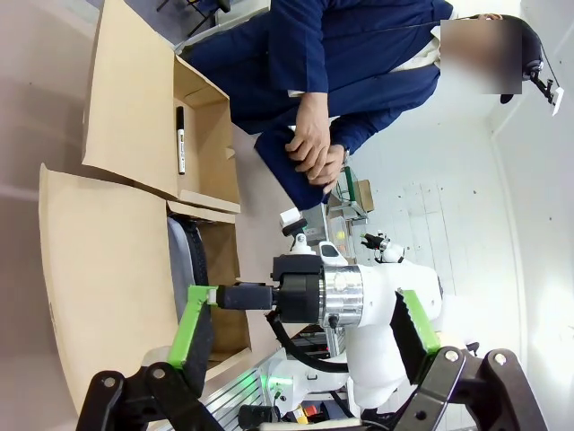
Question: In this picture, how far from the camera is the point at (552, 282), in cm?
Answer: 206 cm.

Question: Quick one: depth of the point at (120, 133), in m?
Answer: 0.30 m.

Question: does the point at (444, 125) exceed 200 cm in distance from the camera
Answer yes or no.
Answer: Yes.

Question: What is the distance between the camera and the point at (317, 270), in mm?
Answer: 417 mm.

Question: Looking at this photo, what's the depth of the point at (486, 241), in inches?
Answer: 113 in.

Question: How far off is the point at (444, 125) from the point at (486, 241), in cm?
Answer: 132 cm.

